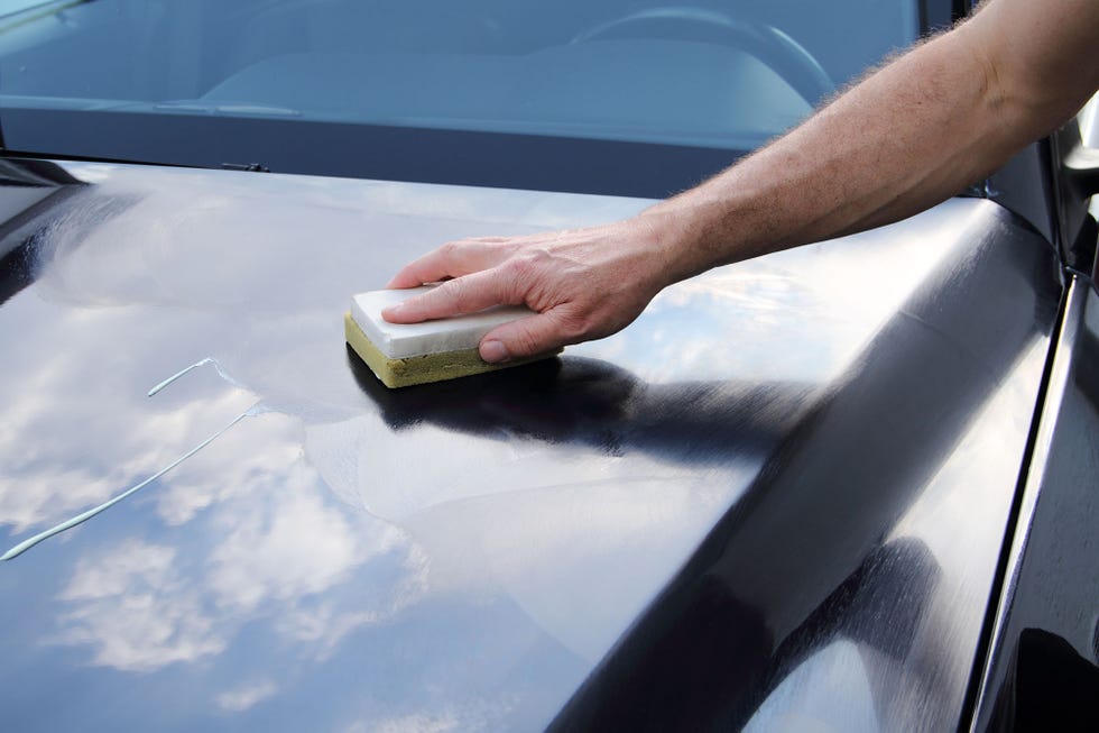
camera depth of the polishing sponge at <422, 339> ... 102.3 centimeters
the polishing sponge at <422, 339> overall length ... 13.0 centimeters
